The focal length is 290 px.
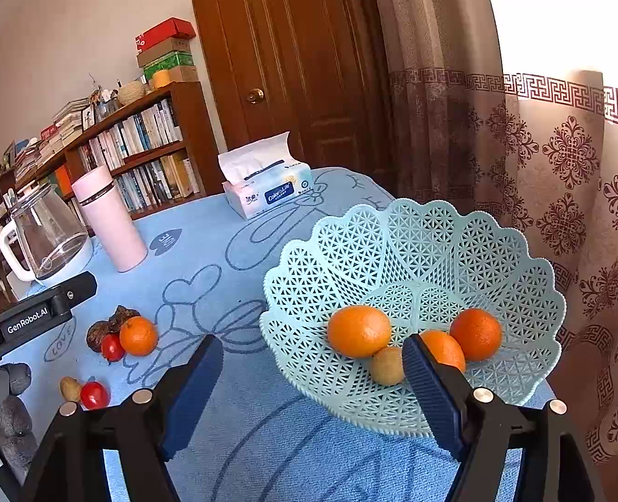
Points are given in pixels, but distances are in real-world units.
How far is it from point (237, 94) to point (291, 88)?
0.816 ft

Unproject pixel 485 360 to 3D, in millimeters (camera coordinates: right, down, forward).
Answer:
(123, 75, 158)

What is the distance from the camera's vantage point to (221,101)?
1.15m

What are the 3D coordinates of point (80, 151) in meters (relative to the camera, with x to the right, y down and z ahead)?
(-1.259, -0.569, 1.119)

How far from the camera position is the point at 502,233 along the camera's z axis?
0.20 metres

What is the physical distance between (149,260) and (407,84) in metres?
0.84

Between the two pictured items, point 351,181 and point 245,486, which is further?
point 351,181

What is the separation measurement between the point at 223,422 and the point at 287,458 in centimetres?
5.5

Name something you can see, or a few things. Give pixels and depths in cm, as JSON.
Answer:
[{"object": "mint lattice basket", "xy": [410, 249], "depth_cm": 25.8}, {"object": "small brown fruit", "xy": [386, 365], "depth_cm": 16.2}]

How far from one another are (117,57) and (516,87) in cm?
155.3

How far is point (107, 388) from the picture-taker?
0.20m

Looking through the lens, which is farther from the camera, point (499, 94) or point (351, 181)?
point (499, 94)

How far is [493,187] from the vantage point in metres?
0.71

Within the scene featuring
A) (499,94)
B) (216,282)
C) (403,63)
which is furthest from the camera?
(403,63)

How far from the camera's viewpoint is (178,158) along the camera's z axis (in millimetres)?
1108

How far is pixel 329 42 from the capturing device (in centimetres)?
97.2

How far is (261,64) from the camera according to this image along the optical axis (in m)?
1.04

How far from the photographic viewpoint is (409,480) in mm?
112
